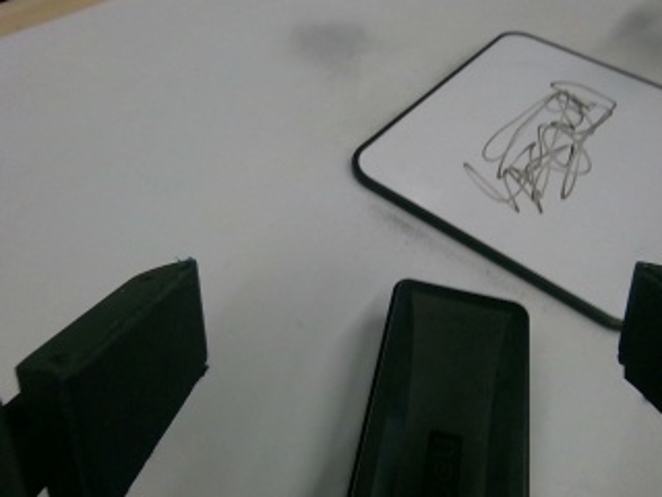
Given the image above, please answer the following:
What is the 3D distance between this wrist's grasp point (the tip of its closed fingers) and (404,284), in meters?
0.05

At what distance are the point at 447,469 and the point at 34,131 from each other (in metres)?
0.26

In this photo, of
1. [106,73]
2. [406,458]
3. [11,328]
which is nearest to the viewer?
[406,458]

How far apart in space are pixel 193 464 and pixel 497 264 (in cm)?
14.4

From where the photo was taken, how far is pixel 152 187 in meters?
0.23

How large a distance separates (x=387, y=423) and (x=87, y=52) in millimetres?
303

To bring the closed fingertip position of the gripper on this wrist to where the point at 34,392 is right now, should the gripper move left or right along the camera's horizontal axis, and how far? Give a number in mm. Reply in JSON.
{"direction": "left", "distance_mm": 57}

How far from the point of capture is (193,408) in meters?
0.16

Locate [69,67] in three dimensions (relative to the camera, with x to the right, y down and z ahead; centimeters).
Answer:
(-16.2, -11.3, 29.4)

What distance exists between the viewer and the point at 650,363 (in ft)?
0.26

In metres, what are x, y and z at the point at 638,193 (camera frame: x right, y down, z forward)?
(0.162, -0.029, 0.222)

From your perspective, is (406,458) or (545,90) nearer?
(406,458)

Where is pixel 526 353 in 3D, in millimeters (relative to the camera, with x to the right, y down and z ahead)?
(65, 35, 143)

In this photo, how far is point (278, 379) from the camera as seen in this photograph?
0.17 meters

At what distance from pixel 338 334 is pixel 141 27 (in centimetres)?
27.5

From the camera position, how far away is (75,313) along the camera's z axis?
187mm

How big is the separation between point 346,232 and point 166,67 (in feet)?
0.58

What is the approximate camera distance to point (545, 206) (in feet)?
0.71

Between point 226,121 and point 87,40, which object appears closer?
point 226,121

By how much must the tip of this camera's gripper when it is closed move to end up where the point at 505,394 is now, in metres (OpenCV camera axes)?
(0.034, 0.038, 0.023)

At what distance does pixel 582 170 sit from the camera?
23.2cm

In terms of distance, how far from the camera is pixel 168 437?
0.519 ft

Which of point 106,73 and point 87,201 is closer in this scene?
point 87,201

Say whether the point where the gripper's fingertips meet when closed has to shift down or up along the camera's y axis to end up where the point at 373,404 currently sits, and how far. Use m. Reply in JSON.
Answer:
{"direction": "down", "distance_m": 0.039}

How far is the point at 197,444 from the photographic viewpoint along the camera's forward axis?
0.16 metres

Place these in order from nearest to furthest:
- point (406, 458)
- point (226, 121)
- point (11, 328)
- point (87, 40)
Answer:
1. point (406, 458)
2. point (11, 328)
3. point (226, 121)
4. point (87, 40)

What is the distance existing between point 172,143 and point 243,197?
58 mm
